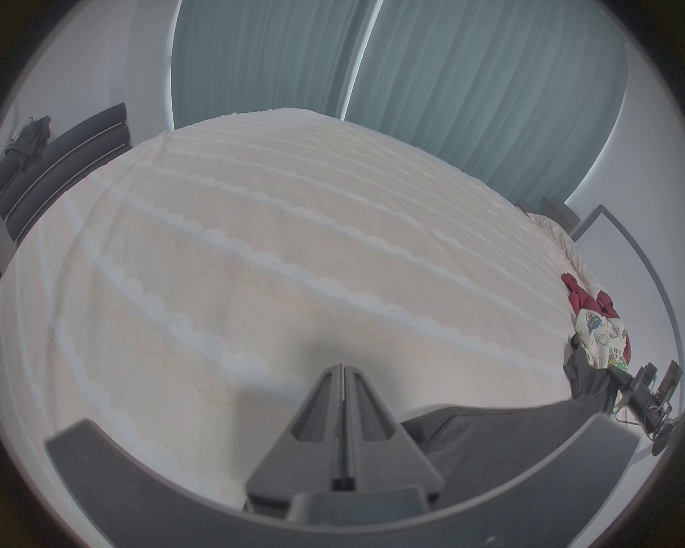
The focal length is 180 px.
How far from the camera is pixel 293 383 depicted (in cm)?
9.6

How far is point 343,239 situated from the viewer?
181mm

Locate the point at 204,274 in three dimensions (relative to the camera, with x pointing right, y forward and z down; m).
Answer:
(-0.103, 0.120, 0.001)

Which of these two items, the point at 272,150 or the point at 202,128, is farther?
the point at 202,128

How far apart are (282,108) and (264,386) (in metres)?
1.046

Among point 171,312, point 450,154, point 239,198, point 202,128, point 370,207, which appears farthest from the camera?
point 450,154

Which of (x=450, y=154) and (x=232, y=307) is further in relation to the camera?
(x=450, y=154)

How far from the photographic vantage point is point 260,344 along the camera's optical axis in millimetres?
104

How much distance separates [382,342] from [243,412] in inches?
3.86

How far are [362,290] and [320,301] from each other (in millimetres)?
37

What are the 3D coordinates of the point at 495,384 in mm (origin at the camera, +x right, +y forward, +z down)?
(139, 121, 100)

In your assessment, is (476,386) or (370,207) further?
(370,207)

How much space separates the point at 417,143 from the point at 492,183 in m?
0.607

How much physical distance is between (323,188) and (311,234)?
0.324 feet

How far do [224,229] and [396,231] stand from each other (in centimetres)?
18.7

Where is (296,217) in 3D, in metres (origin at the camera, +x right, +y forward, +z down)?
(-0.047, 0.185, -0.058)

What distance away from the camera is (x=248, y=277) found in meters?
0.130

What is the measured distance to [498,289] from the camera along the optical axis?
8.20 inches

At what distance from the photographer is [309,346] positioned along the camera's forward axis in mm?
112

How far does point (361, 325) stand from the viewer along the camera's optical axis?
0.130 m

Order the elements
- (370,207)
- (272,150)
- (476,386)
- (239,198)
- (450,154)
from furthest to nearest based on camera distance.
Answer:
(450,154), (272,150), (370,207), (239,198), (476,386)

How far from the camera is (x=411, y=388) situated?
10.9 cm

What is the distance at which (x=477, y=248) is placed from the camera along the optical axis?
260 millimetres
